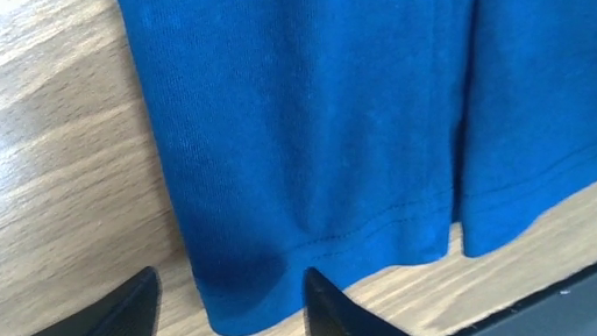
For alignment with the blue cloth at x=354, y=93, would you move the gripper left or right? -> Right.
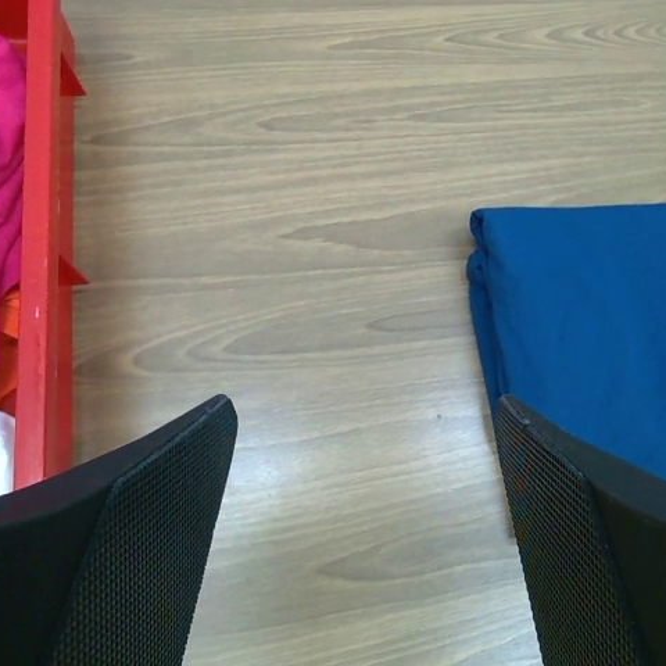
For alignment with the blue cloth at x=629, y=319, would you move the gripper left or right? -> Right.
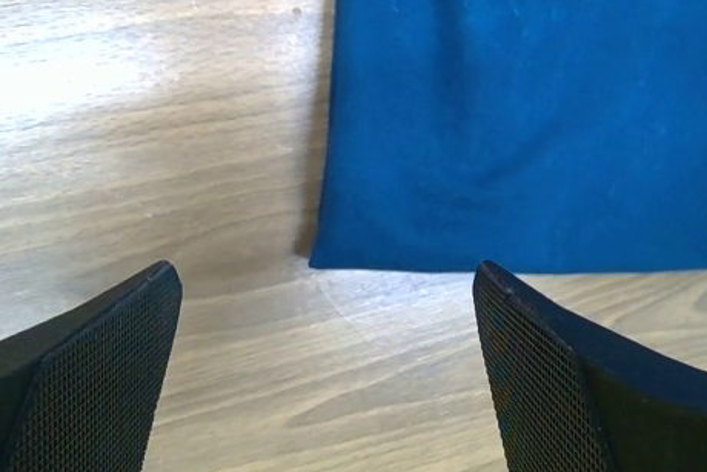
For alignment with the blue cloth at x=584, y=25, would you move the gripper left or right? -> Right.
